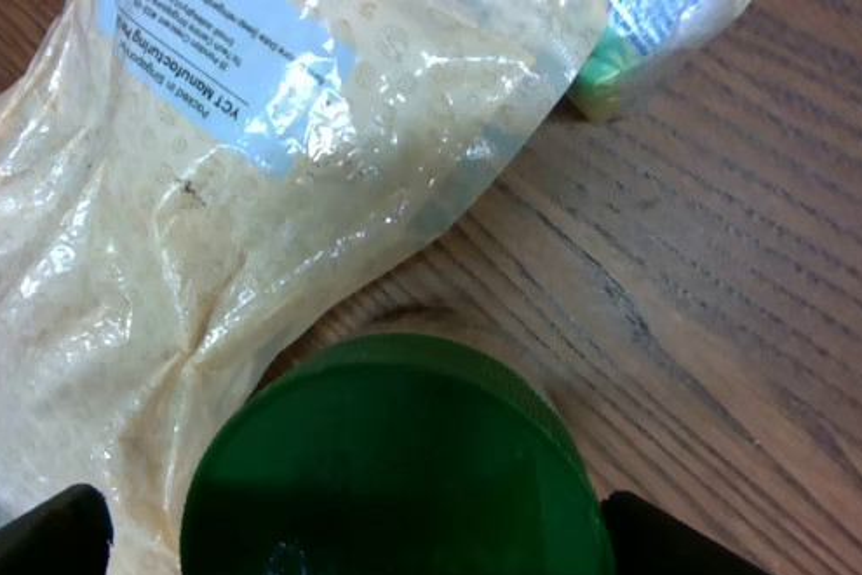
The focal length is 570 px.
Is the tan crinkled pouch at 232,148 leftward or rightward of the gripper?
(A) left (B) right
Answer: A
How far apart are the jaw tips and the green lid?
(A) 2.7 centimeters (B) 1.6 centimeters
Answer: B
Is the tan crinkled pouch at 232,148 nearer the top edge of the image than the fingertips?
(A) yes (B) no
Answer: A
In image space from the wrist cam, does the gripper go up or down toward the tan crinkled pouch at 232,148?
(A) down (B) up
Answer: B
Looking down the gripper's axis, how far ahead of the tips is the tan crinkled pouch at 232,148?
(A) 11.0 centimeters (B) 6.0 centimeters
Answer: B
